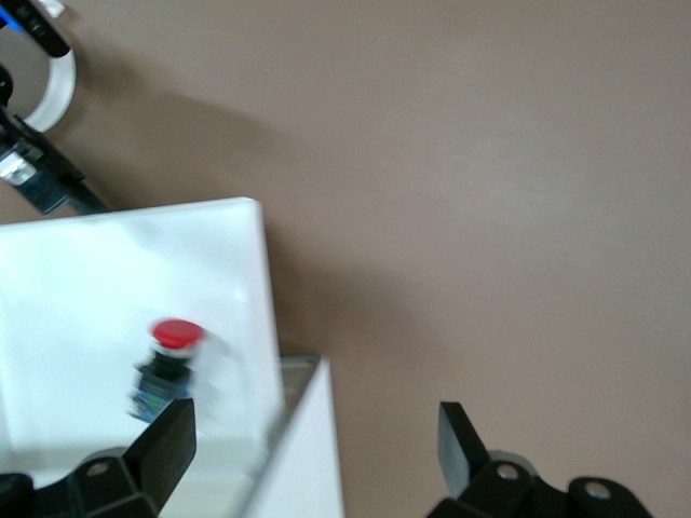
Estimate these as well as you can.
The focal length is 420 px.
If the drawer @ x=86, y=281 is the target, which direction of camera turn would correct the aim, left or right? Left.
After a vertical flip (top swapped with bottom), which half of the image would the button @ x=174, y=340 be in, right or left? Left.
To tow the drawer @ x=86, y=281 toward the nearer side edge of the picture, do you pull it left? Yes.
